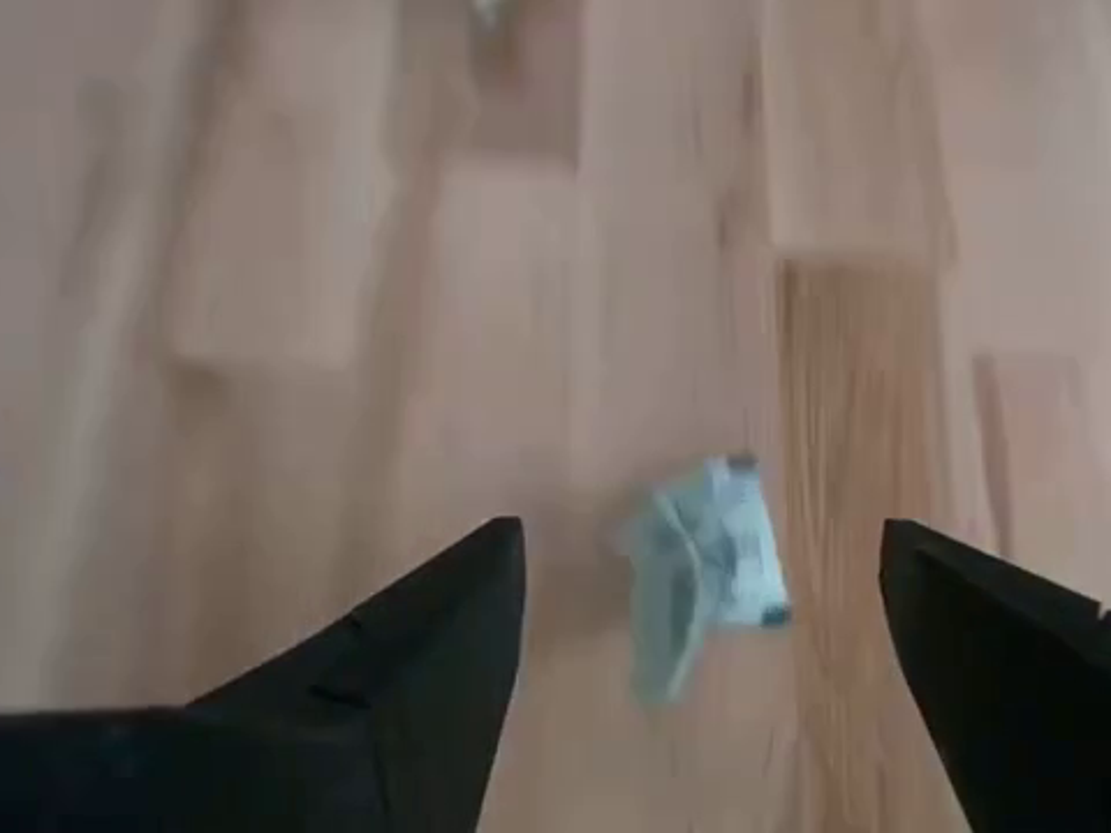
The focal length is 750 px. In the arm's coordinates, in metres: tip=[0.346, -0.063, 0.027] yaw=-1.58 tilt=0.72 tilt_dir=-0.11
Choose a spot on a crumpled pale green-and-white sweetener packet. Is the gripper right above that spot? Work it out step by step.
Crumpled pale green-and-white sweetener packet: pixel (702, 563)
Spot straight below the gripper: (677, 584)
Error right in the image ≈ 0.005 m
Error up in the image ≈ 0.004 m
Image right, in the arm's axes = (cos(yaw), sin(yaw)) = (cos(-1.58), sin(-1.58)) = (-0.009, -1.000)
Image up, in the arm's axes = (-sin(yaw), cos(yaw)) = (1.000, -0.009)
Move = error right · image right + error up · image up = 0.005 · (-0.009, -1.000) + 0.004 · (1.000, -0.009) = (0.004, -0.005) m
Target = tip + move = (0.346, -0.063) + (0.004, -0.005) = (0.350, -0.068) m
Length of the move = √(0.004² + (-0.005)²) = 0.006 m
Lined up (within 0.02 m)? 0.006 < 0.02, so yes
